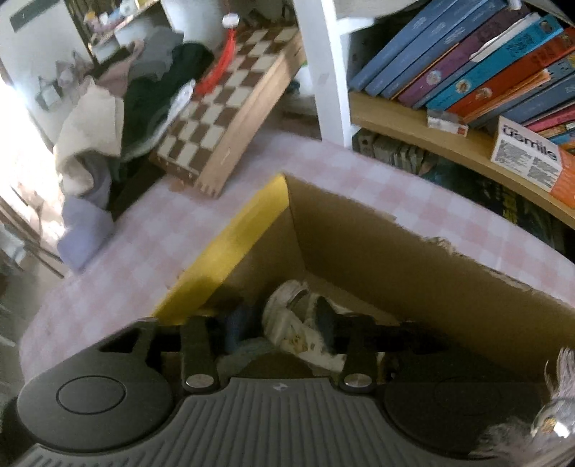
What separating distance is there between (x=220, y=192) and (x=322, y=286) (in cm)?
18.6

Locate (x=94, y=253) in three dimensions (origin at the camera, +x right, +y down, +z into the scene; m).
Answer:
(-0.275, 0.021, 0.335)

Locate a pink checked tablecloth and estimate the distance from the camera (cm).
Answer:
[144,244], 31.8 cm

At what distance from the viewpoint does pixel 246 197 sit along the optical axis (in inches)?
12.63

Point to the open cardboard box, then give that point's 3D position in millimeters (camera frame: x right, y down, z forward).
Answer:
(395, 251), at (63, 7, 133)

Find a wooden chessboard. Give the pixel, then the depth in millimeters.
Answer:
(230, 107), 298 millimeters

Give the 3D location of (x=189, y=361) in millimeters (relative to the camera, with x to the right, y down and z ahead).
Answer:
(-23, 32, 63)

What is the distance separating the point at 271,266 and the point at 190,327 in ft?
0.32

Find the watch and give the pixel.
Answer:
(291, 334)

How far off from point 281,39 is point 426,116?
8.64 inches

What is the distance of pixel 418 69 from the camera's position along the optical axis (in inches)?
9.88

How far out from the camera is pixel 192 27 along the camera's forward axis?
45.2 cm

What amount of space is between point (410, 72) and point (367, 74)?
66mm

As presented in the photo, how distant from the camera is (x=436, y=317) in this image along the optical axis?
0.480 ft

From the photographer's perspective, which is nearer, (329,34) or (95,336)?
(329,34)

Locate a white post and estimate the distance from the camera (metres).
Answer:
[327, 72], 0.261 metres

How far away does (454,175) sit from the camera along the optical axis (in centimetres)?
31.4

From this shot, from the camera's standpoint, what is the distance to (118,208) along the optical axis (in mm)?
363

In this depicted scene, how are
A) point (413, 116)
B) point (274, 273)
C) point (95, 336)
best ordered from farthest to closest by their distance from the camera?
point (413, 116), point (95, 336), point (274, 273)

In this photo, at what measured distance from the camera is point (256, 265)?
0.17 m

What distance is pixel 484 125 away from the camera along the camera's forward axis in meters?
0.23

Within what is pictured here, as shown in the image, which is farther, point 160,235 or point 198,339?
point 160,235
